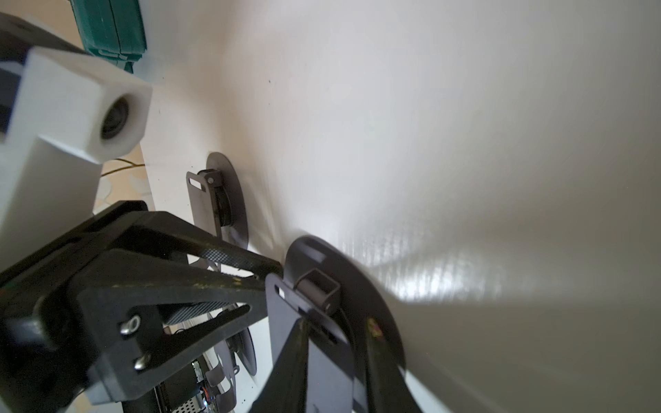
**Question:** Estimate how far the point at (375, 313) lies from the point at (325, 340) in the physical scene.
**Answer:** 0.024m

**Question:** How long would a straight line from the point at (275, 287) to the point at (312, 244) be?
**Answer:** 0.028m

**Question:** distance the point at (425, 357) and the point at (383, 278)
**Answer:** 0.029m

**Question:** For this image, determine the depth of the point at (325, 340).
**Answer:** 0.097m

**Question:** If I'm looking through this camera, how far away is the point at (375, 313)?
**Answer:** 0.095m

